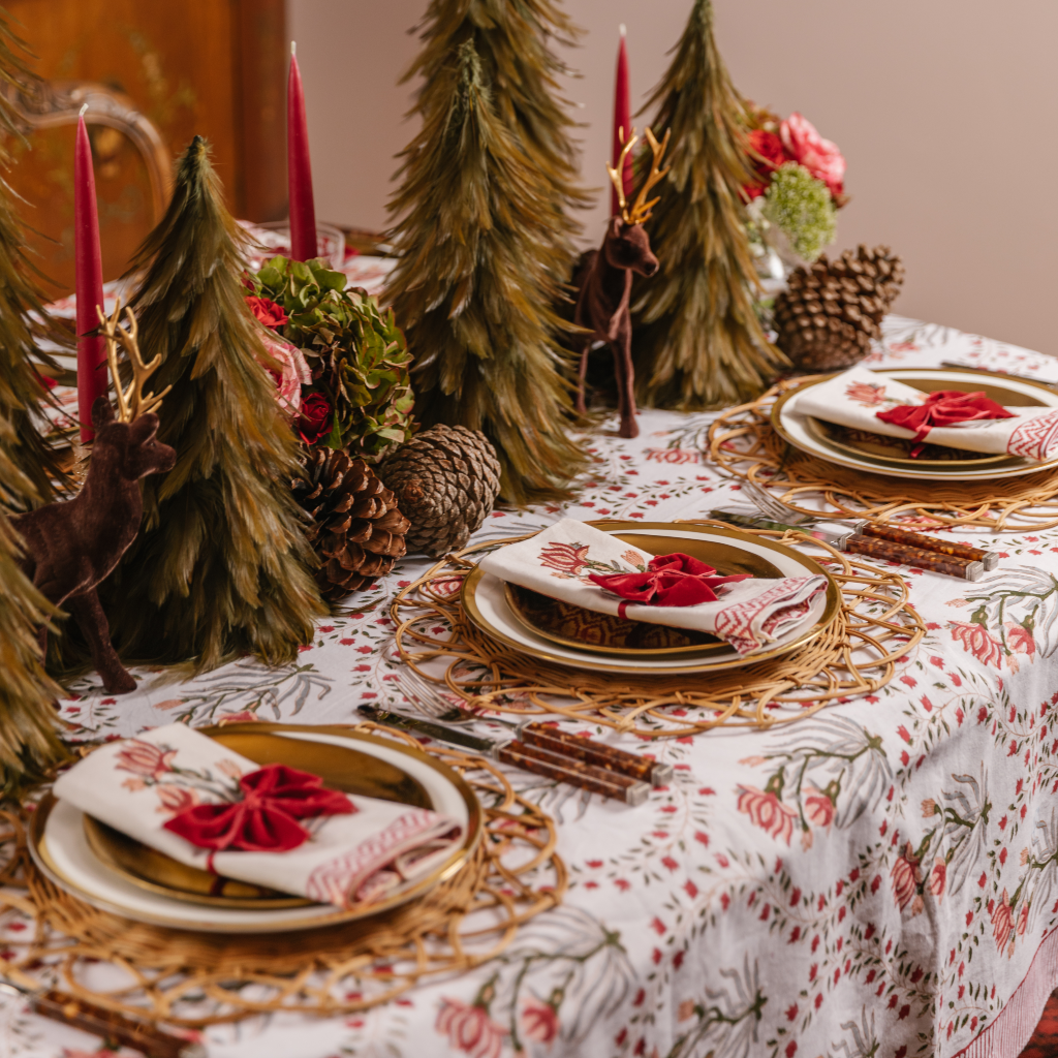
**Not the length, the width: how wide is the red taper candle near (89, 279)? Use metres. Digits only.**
0.019

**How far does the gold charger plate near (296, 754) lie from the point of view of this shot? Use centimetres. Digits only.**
121.7

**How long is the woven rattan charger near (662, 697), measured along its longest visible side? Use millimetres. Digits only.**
389

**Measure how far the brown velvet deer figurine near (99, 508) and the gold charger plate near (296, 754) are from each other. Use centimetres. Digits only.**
22.5

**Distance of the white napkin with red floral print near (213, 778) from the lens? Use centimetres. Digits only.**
115.9

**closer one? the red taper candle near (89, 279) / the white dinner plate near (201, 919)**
white dinner plate

